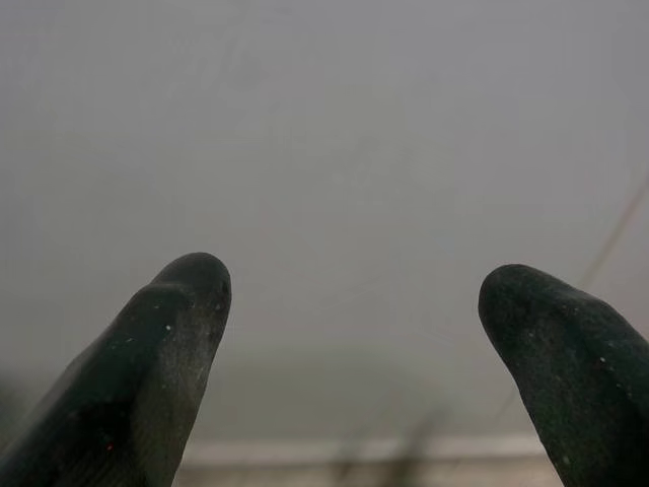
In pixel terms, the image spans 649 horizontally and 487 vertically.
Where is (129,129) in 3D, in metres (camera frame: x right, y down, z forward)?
(-0.126, -0.068, 0.254)

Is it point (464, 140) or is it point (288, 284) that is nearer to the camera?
point (464, 140)

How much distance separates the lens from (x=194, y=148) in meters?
0.265

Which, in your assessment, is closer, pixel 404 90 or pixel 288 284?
pixel 404 90

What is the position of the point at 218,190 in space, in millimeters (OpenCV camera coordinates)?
(-79, -35, 290)

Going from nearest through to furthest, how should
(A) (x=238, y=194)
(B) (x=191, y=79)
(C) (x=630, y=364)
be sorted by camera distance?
1. (C) (x=630, y=364)
2. (B) (x=191, y=79)
3. (A) (x=238, y=194)

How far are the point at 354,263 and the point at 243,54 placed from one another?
0.608ft

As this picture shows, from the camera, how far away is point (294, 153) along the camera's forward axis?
0.270m

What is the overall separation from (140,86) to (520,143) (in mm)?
238

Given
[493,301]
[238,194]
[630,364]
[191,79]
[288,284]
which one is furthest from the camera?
[288,284]

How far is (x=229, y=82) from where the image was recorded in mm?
235

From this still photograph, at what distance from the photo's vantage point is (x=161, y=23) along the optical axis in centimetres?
21.2

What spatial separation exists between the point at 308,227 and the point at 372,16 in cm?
15.4

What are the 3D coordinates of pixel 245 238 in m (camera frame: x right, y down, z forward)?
(-0.067, 0.000, 0.324)

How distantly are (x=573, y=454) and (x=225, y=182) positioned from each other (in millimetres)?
256

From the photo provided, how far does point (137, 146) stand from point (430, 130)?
0.188 metres

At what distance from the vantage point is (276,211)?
0.305 m

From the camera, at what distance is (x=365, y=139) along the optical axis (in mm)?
264

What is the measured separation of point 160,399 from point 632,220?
37.3cm

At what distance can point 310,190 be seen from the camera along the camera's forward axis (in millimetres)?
292

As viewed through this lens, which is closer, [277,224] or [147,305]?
[147,305]

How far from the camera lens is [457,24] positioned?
0.216 m

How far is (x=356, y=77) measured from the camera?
23.5 centimetres
